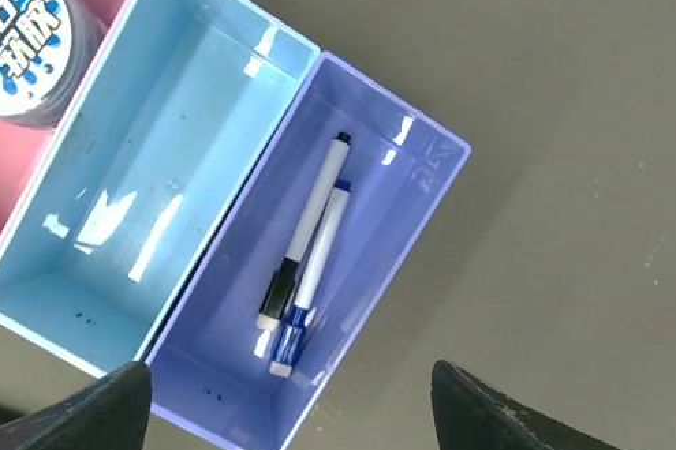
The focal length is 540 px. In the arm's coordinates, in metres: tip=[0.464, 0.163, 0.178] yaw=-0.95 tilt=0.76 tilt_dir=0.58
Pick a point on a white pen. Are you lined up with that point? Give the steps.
White pen: pixel (290, 347)
Spot straight below the gripper: (283, 307)
Gap right in the picture ≈ 0.004 m
Gap up in the picture ≈ -0.022 m
Picture right, in the arm's axes = (cos(yaw), sin(yaw)) = (cos(-0.95), sin(-0.95)) = (0.582, -0.813)
Picture up, in the arm's axes = (-sin(yaw), cos(yaw)) = (0.813, 0.582)
Move = gap right × picture right + gap up × picture up = 0.004 × (0.582, -0.813) + (-0.022) × (0.813, 0.582) = (-0.016, -0.016) m
Goal = tip + move = (0.464, 0.163) + (-0.016, -0.016) = (0.448, 0.147) m
Distance to move = √((-0.016)² + (-0.016)²) = 0.023 m
Lined up (within 0.02 m)? 0.023 ≥ 0.02, so no
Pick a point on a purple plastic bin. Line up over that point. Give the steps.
Purple plastic bin: pixel (216, 390)
Spot straight below the gripper: (283, 307)
Gap right in the picture ≈ -0.035 m
Gap up in the picture ≈ -0.042 m
Picture right, in the arm's axes = (cos(yaw), sin(yaw)) = (cos(-0.95), sin(-0.95)) = (0.582, -0.813)
Picture up, in the arm's axes = (-sin(yaw), cos(yaw)) = (0.813, 0.582)
Move = gap right × picture right + gap up × picture up = -0.035 × (0.582, -0.813) + (-0.042) × (0.813, 0.582) = (-0.055, 0.004) m
Goal = tip + move = (0.464, 0.163) + (-0.055, 0.004) = (0.409, 0.167) m
Distance to move = √((-0.055)² + 0.004²) = 0.055 m
Lined up to begin with (within 0.02 m)? 0.055 ≥ 0.02, so no
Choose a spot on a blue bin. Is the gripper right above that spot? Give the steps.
Blue bin: pixel (198, 77)
Spot straight below the gripper: (283, 307)
Gap right in the picture ≈ -0.046 m
Gap up in the picture ≈ 0.120 m
Picture right, in the arm's axes = (cos(yaw), sin(yaw)) = (cos(-0.95), sin(-0.95)) = (0.582, -0.813)
Picture up, in the arm's axes = (-sin(yaw), cos(yaw)) = (0.813, 0.582)
Move = gap right × picture right + gap up × picture up = -0.046 × (0.582, -0.813) + 0.120 × (0.813, 0.582) = (0.071, 0.107) m
Goal = tip + move = (0.464, 0.163) + (0.071, 0.107) = (0.535, 0.270) m
Distance to move = √(0.071² + 0.107²) = 0.128 m
Lined up (within 0.02 m)? 0.128 ≥ 0.02, so no
